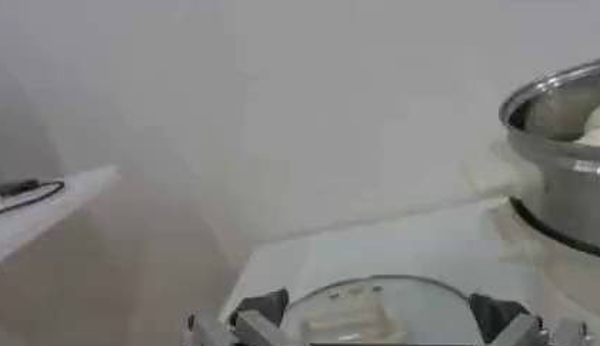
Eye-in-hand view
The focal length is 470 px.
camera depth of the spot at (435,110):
69.4 cm
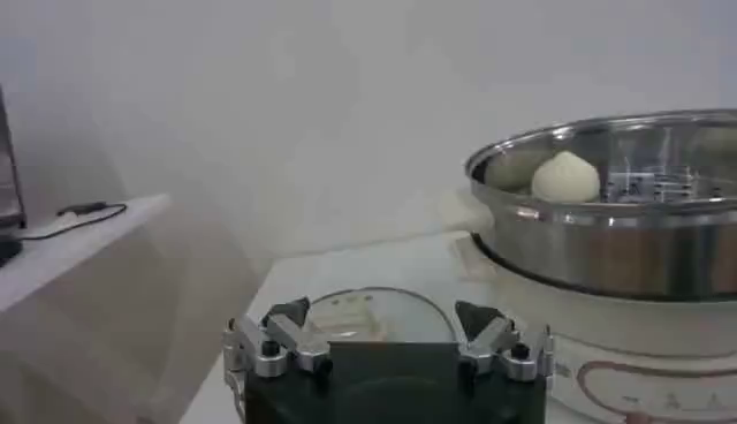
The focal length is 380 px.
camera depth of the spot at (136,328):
98.7 cm
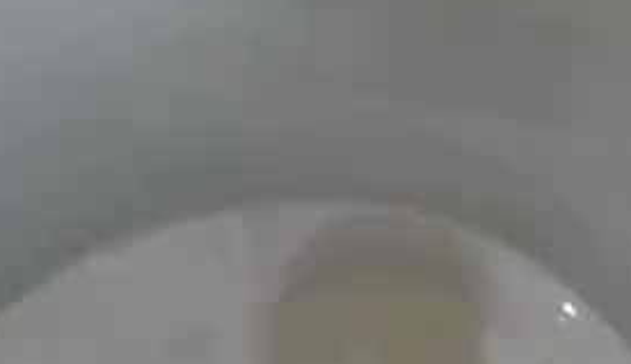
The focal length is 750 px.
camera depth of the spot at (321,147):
26.0 cm
